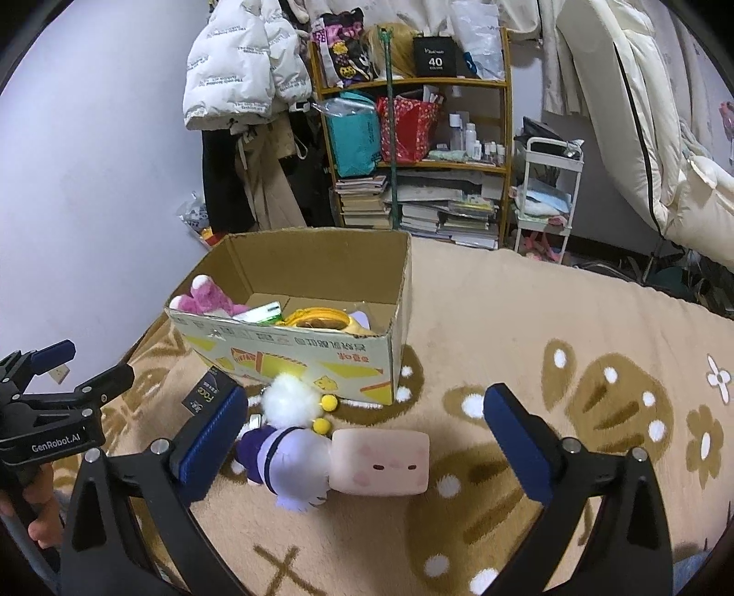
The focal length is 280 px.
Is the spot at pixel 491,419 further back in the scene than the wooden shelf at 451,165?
no
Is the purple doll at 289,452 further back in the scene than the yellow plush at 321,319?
no
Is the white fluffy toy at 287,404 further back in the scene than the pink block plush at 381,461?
yes
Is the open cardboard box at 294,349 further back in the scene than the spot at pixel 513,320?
no
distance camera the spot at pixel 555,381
Close to 25.5 cm.
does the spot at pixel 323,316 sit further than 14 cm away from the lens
yes
